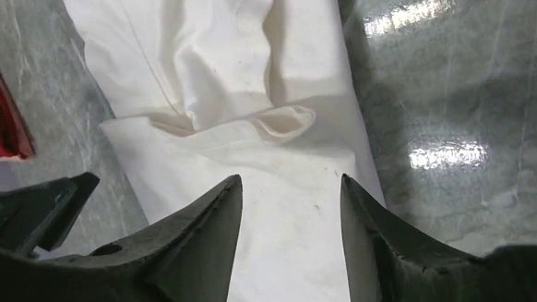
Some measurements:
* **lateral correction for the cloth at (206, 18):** left
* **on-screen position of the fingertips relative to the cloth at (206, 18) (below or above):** below
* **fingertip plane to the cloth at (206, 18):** 120mm
